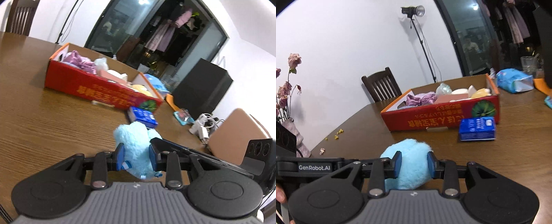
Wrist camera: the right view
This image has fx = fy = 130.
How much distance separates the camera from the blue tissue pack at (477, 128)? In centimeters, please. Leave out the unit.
22.8

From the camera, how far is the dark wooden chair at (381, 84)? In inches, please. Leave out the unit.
43.4

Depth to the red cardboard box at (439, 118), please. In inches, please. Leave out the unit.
12.0

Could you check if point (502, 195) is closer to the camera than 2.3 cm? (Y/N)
N

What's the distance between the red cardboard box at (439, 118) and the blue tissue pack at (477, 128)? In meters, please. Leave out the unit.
0.099

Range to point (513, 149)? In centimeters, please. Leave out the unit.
17.5

